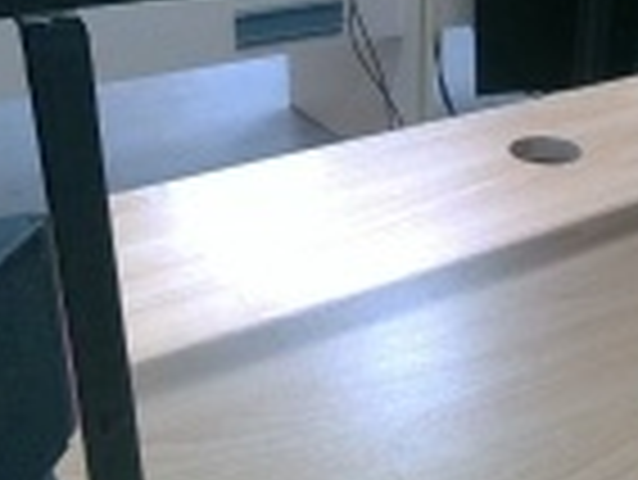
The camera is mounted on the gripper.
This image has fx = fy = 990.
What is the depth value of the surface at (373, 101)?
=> It's about 223.7 centimeters away.
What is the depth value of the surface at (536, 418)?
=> It's about 43.7 centimeters away.
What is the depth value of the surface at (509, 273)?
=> It's about 56.6 centimeters away.
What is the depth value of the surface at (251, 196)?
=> It's about 68.7 centimeters away.
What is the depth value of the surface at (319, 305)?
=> It's about 54.3 centimeters away.
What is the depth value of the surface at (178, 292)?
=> It's about 56.5 centimeters away.
